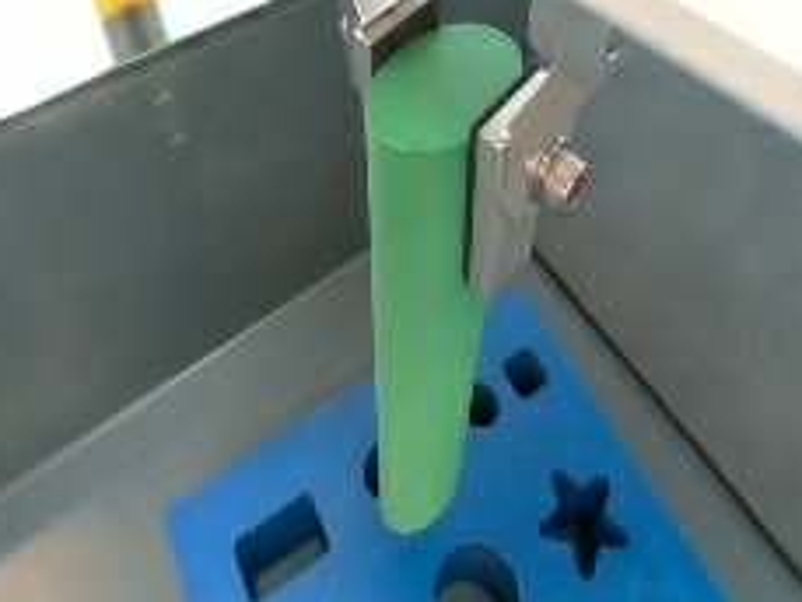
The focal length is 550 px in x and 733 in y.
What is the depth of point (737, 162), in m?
0.341
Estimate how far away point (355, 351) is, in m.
0.385
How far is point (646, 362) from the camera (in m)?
0.373
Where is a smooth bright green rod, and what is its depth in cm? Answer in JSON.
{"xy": [422, 106], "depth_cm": 11.6}
